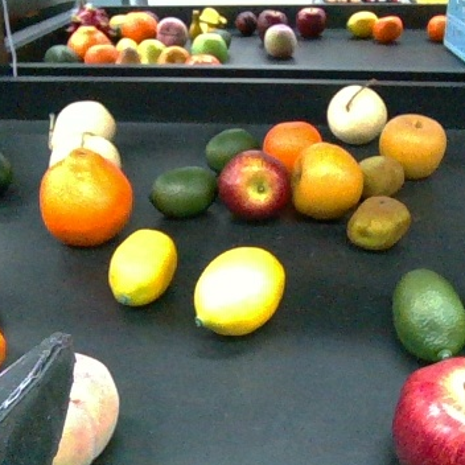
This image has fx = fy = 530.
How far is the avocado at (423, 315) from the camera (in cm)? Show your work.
Real span ≈ 5.6 cm
Endpoints: (393, 326), (461, 303)
Span in the image = sqrt((461 - 393)^2 + (326 - 303)^2) = 72 px
Distance = focal length * real span / span in the image = 530 * 5.6 / 72 = 41.2 cm
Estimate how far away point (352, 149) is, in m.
0.808
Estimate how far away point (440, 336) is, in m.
0.400
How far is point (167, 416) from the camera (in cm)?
38.5
